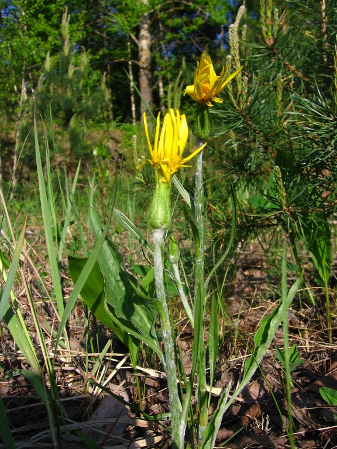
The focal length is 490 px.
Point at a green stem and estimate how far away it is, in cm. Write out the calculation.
Location: (201, 295)
Endpoints: (199, 143), (201, 440)
Apparent span = sqrt((201 - 199)^2 + (440 - 143)^2) = 297 px
Physical span: about 13.8 cm
Depth = focal length * physical span / apparent span = 490 * 13.8 / 297 = 22.8 cm
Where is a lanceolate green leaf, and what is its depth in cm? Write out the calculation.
Location: (124, 292)
Endpoints: (90, 210), (158, 352)
Apparent span = sqrt((158 - 90)^2 + (352 - 210)^2) = 157 px
Physical span: about 8.3 cm
Depth = focal length * physical span / apparent span = 490 * 8.3 / 157 = 25.9 cm
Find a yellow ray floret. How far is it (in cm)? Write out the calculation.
Location: (169, 144)
Endpoints: (167, 182), (172, 109)
Apparent span = sqrt((172 - 167)^2 + (182 - 109)^2) = 73 px
Physical span: about 3.0 cm
Depth = focal length * physical span / apparent span = 490 * 3.0 / 73 = 20.1 cm
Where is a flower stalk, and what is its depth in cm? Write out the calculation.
Location: (201, 130)
Endpoints: (201, 443), (204, 54)
Apparent span = sqrt((204 - 201)^2 + (443 - 54)^2) = 389 px
Physical span: about 17.9 cm
Depth = focal length * physical span / apparent span = 490 * 17.9 / 389 = 22.5 cm
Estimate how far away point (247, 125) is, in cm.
37.9
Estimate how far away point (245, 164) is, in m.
0.398
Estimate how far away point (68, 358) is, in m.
0.313
